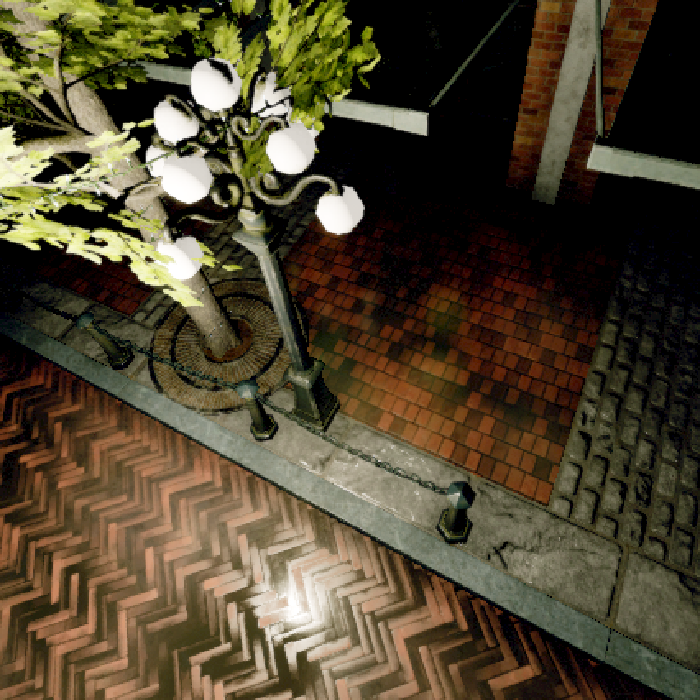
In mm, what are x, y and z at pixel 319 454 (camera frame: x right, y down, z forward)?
(-306, 976, 5214)

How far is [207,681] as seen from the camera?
4.44m

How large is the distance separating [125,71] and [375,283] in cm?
395

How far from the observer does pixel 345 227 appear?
273 cm

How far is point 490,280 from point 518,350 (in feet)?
3.26

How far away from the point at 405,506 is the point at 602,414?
2071 mm

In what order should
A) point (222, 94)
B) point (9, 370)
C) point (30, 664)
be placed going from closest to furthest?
point (222, 94)
point (30, 664)
point (9, 370)

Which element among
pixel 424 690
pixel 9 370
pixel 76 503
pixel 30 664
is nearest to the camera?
pixel 424 690

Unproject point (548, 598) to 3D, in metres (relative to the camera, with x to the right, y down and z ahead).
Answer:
(1.53, 1.90, 4.42)

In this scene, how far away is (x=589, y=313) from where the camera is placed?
584 cm

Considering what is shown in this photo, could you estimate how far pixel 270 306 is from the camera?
246 inches

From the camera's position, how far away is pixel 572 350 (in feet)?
18.4

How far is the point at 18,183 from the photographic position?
2309mm

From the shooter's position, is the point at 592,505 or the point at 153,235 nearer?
the point at 153,235

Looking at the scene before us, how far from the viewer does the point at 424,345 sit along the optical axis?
5.79 metres

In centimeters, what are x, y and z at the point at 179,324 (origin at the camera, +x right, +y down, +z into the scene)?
(-205, -33, 621)

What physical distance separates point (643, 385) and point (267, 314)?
13.1ft

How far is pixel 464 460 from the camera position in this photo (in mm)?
5094

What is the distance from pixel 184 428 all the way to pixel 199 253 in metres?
3.22

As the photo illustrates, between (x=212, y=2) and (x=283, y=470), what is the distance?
183 inches

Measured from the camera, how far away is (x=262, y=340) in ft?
19.6

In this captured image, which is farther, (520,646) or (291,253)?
(291,253)

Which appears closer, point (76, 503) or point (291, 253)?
point (76, 503)
